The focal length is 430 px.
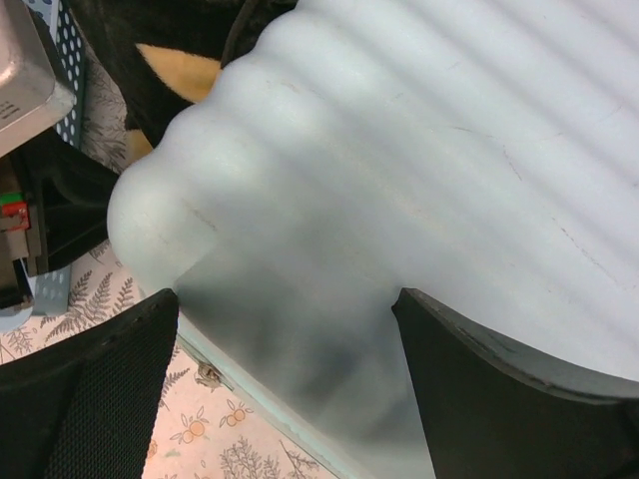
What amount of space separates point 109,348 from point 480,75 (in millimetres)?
169

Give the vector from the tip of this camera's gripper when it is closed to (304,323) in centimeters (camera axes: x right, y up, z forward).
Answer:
(0.5, -0.9, 0.0)

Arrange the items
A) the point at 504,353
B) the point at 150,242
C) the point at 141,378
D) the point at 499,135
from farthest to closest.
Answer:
1. the point at 499,135
2. the point at 150,242
3. the point at 141,378
4. the point at 504,353

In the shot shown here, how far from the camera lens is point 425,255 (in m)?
0.160

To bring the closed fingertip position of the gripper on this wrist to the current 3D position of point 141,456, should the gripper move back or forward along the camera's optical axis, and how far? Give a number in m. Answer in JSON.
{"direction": "back", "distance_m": 0.038}

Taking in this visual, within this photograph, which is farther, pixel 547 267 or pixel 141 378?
pixel 547 267

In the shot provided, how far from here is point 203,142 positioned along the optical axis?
0.155 metres

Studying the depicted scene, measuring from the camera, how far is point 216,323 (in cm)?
14.8

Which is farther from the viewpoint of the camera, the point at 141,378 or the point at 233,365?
the point at 233,365

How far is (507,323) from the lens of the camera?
160 mm

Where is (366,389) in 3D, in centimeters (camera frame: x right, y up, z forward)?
(1.6, -5.1, 14.8)

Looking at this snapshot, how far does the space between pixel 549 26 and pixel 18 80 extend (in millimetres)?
203

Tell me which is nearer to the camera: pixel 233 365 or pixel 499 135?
pixel 233 365

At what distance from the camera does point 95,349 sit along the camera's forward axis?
87mm

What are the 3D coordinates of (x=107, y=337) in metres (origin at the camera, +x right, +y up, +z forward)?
(-0.048, -0.022, 0.094)

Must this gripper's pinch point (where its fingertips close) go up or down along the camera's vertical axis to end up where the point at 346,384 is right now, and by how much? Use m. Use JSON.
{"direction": "down", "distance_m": 0.030}

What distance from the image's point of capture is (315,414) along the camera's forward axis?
0.148 m

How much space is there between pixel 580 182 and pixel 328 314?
11.5 centimetres

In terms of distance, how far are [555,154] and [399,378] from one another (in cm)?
11.0

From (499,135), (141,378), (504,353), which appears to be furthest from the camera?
(499,135)

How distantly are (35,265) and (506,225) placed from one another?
0.693ft

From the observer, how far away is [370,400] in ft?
0.484

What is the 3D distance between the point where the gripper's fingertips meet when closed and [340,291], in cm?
1.8

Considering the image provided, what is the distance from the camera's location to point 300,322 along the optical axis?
149 mm

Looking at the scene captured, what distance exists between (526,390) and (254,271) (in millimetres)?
96

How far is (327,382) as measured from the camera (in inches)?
5.82

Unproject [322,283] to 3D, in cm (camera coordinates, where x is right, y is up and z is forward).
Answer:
(0.1, -1.6, 15.1)
